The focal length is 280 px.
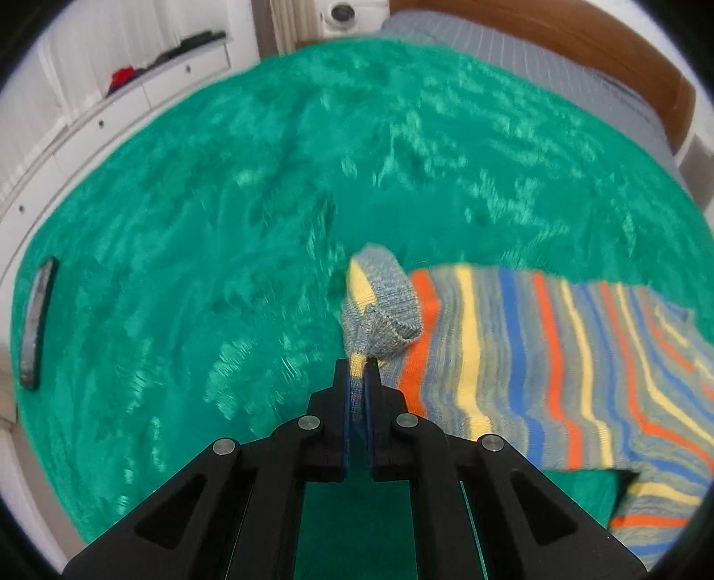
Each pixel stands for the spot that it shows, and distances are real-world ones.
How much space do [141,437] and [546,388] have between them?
0.738 feet

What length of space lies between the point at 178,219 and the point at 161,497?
0.20 m

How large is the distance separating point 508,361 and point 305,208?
157 mm

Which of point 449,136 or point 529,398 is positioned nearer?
point 529,398

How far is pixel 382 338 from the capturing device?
0.12 meters

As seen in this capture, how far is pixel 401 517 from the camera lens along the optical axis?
0.303 feet

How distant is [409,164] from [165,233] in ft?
0.66

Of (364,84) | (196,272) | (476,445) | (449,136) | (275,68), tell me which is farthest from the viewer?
(275,68)

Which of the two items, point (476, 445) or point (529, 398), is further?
point (529, 398)

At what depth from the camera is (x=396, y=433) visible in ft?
0.23

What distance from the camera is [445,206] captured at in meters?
0.18

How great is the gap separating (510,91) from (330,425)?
626 millimetres

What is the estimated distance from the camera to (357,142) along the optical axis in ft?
0.72

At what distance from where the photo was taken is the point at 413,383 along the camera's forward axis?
0.12 meters

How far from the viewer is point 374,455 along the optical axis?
0.213ft

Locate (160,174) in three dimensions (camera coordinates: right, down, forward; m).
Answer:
(-0.203, -0.128, 0.216)

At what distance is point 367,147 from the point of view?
215 millimetres

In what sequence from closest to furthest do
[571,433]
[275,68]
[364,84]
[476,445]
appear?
[476,445] < [571,433] < [364,84] < [275,68]

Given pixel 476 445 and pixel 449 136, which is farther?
pixel 449 136

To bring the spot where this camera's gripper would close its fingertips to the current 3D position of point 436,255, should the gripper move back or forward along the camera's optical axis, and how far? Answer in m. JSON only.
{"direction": "forward", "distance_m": 0.028}

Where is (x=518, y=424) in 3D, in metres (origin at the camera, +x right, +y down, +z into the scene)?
(0.080, 0.062, 0.107)

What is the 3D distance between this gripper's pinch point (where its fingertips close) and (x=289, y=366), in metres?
0.03

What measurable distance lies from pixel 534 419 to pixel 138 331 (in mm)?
234

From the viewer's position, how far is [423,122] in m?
0.25

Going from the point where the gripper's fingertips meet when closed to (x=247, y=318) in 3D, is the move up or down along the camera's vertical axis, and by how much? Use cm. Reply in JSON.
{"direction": "up", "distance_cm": 2.3}

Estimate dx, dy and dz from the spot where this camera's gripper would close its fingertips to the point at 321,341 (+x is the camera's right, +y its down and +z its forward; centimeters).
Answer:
(-1.6, -1.3, 0.4)

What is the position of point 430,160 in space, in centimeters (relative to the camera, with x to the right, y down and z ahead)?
(6.5, -11.5, 20.8)
